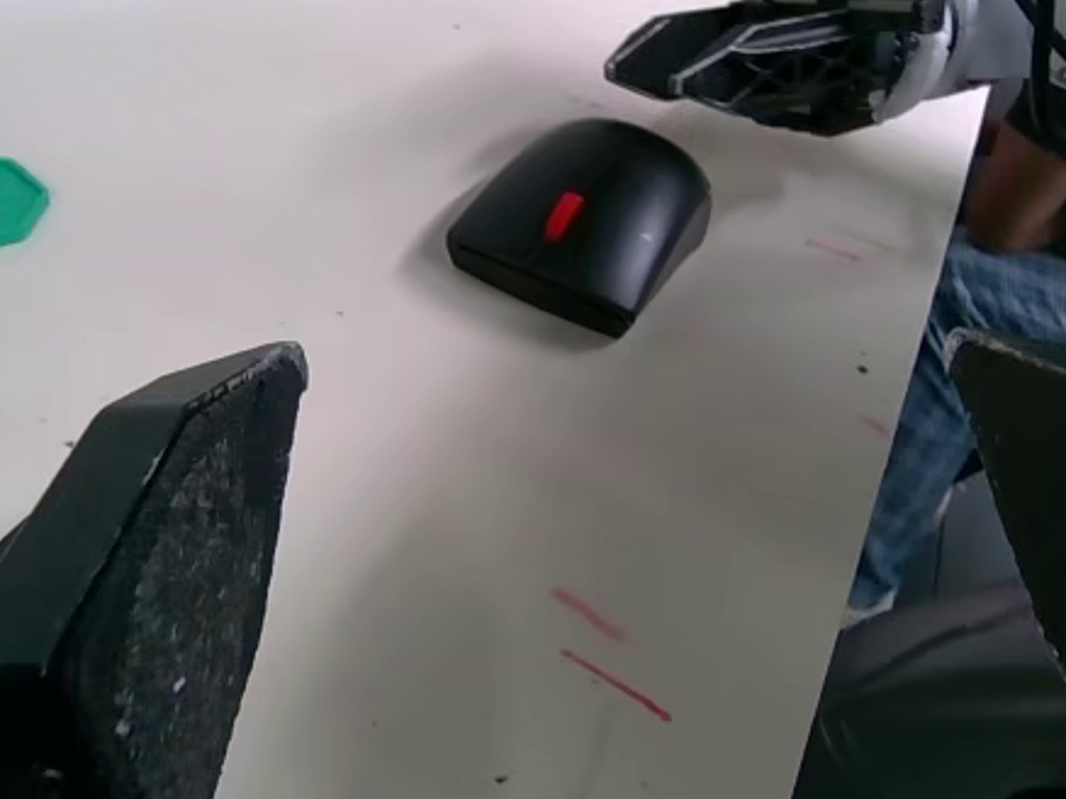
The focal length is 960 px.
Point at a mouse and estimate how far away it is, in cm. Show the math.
Pixel: (582, 225)
Edges: (514, 161), (661, 285)
Size in the image = √((661 - 514)² + (285 - 161)²) = 192 px
Physical size ≈ 5.7 cm
Depth = focal length × physical size / size in the image = 960 × 5.7 / 192 = 28.5 cm
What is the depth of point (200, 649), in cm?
7.3
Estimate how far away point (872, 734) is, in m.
0.44
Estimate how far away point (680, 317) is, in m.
0.27
